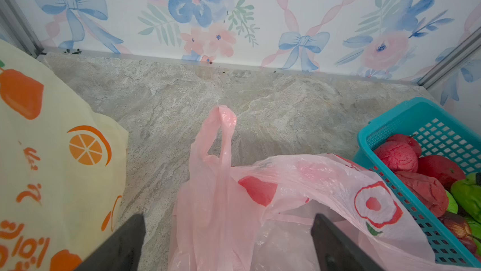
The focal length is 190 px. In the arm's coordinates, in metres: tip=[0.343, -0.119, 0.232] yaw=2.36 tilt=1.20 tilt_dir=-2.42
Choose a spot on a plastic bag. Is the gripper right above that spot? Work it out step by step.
Plastic bag: pixel (64, 218)
Going straight down, the gripper lands at: (201, 265)
Gap right in the picture ≈ -0.123 m
Gap up in the picture ≈ 0.017 m
Picture right, in the arm's axes = (cos(yaw), sin(yaw)) = (cos(2.36), sin(2.36)) = (-0.710, 0.704)
Picture up, in the arm's axes = (-sin(yaw), cos(yaw)) = (-0.704, -0.710)
Move = gap right * picture right + gap up * picture up = -0.123 * (-0.710, 0.704) + 0.017 * (-0.704, -0.710) = (0.075, -0.099) m
Target = tip + move = (0.343, -0.119) + (0.075, -0.099) = (0.418, -0.218) m
Distance to move = sqrt(0.075^2 + (-0.099)^2) = 0.124 m
Lined up (within 0.02 m)? 0.124 >= 0.02, so no
